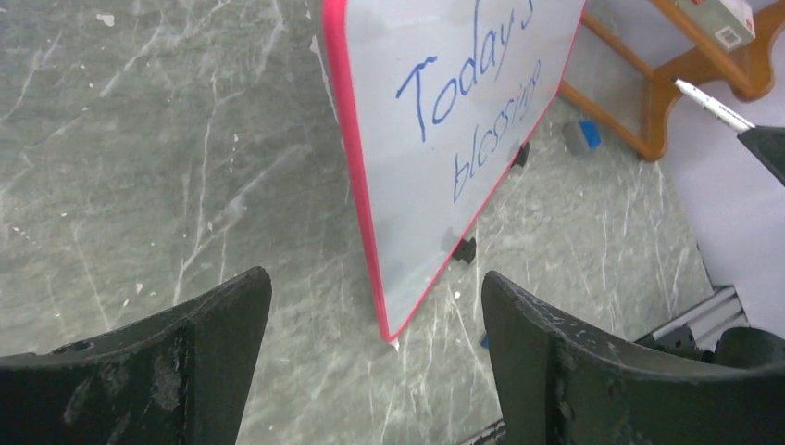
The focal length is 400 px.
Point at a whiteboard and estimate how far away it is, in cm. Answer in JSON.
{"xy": [448, 65], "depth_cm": 20.5}
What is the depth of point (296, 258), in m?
0.35
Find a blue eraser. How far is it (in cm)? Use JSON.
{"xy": [587, 124], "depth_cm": 56.7}
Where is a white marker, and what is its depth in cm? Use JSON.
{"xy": [712, 106], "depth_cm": 32.5}
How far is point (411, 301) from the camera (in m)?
0.34
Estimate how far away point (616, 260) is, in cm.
56.0
